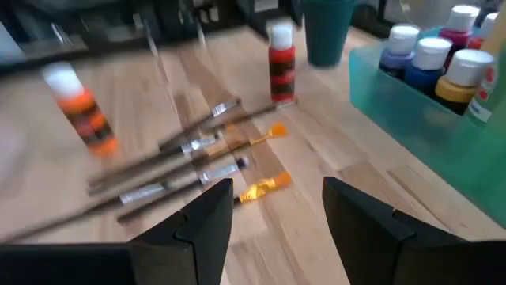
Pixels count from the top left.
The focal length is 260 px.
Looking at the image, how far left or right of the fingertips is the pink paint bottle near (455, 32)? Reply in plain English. Relative to the jaws, the side-to-side position of the pink paint bottle near (455, 32) is 22.9 centimetres right.
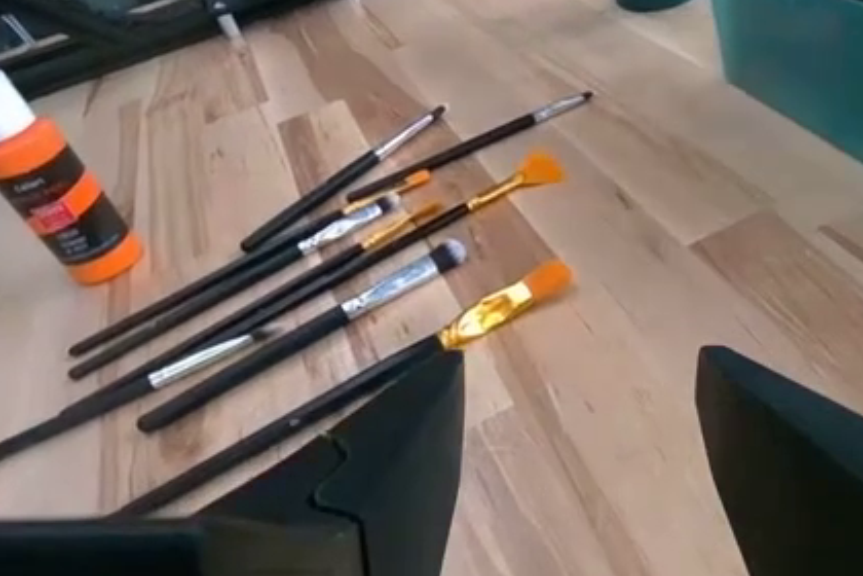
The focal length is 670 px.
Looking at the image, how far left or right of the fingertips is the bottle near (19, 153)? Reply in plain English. Relative to the jaws, the side-to-side position of the bottle near (19, 153) is 22.6 centimetres left.
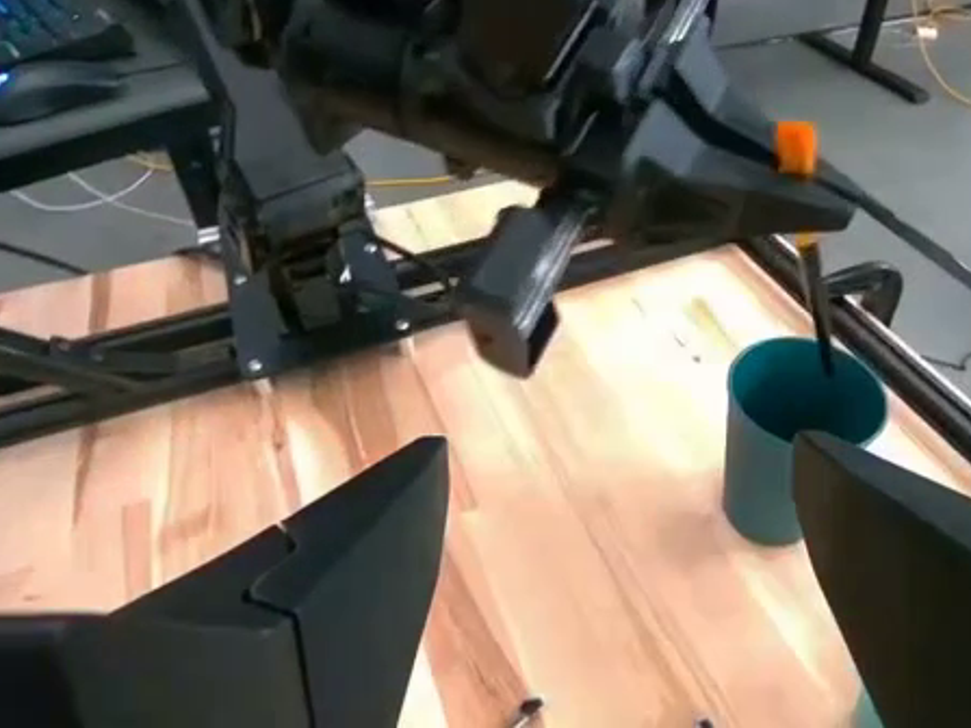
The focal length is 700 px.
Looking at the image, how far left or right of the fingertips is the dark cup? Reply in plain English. Relative to the jaws, the side-to-side position of the dark cup is 11.9 centimetres right.
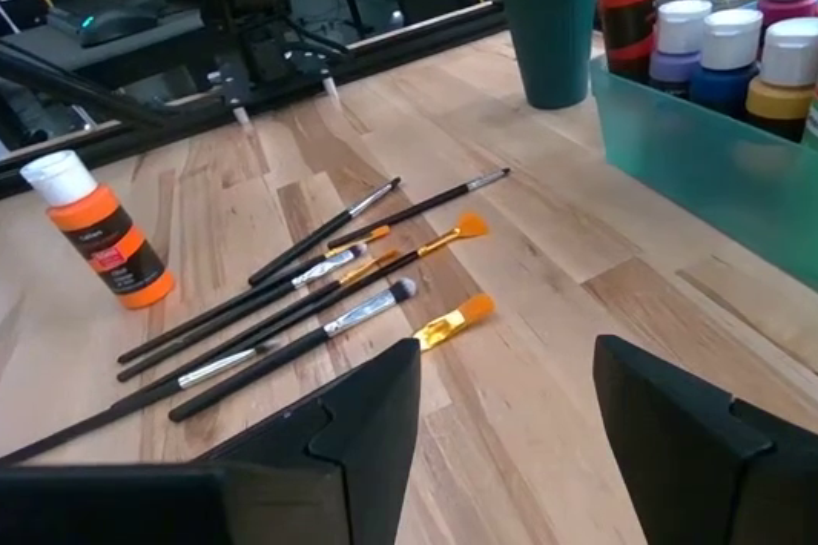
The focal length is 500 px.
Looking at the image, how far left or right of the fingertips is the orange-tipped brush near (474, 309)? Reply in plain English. Relative to the jaws, the side-to-side position of the orange-tipped brush near (474, 309) is 0.8 centimetres left.
